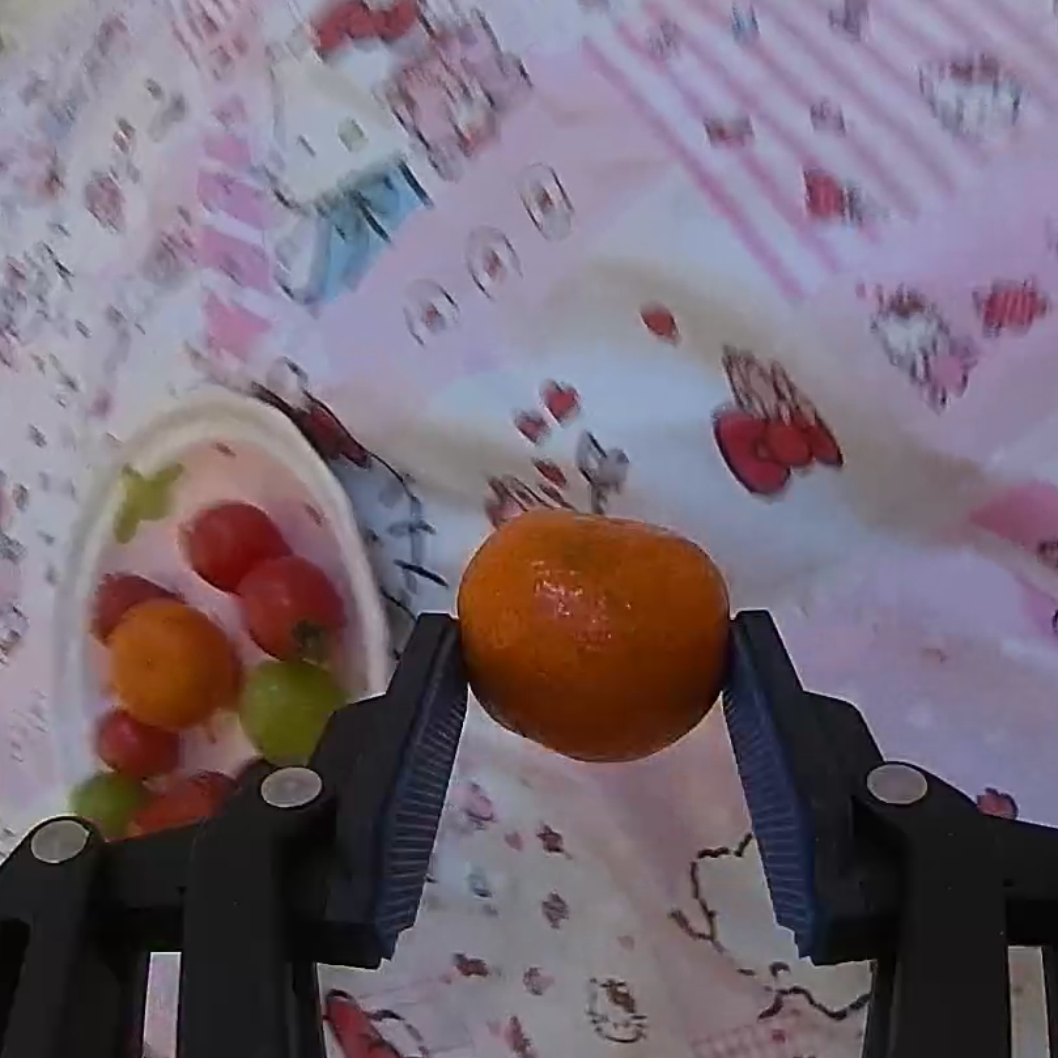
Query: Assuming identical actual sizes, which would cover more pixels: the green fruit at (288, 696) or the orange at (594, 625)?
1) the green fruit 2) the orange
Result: 2) the orange
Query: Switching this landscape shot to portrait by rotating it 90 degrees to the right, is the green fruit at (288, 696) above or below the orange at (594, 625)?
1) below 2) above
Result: 2) above
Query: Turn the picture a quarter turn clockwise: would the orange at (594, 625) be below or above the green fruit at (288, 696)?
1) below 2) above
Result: 1) below
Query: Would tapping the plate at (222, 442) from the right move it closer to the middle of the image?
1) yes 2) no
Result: 2) no
